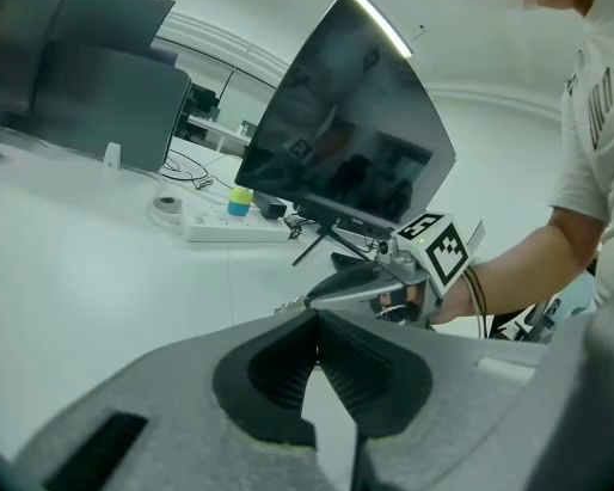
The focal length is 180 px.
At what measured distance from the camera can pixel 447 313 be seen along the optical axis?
0.638ft

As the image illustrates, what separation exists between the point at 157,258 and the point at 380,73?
1.510 feet

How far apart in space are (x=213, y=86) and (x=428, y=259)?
12.493 feet

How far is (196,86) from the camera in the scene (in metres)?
1.860

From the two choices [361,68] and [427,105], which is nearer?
[361,68]

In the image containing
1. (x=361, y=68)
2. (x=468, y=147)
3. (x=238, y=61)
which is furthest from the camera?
(x=238, y=61)

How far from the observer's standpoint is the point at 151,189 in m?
0.310

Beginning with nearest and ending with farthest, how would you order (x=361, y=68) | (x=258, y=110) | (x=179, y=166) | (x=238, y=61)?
(x=361, y=68), (x=179, y=166), (x=238, y=61), (x=258, y=110)

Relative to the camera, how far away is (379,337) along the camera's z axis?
7.0 centimetres

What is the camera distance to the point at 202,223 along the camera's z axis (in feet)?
0.875

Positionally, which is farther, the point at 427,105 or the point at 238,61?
the point at 238,61

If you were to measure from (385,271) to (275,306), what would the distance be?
0.505 feet

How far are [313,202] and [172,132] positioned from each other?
0.367 m

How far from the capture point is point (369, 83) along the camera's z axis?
0.735 ft

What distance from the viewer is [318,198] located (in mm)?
348

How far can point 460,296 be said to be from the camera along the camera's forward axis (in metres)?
0.190

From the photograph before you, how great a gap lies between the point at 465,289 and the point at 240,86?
383.1 centimetres

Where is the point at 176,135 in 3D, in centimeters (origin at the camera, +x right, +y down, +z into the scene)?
(-181.3, -143.4, 187.7)

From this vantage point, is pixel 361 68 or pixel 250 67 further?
pixel 250 67

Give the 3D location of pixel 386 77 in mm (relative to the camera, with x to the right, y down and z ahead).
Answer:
(143, -299, 223)

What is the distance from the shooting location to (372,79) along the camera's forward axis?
0.221 m

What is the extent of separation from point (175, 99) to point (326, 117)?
330 millimetres

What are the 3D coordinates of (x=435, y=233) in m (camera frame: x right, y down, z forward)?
(0.135, -0.009, 0.165)
